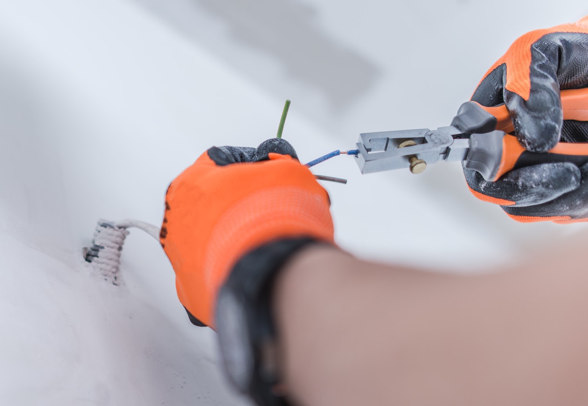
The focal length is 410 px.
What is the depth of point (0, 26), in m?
0.27
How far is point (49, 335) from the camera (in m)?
0.15
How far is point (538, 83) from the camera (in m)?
0.23
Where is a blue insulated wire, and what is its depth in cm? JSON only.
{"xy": [331, 156], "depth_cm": 23.9}
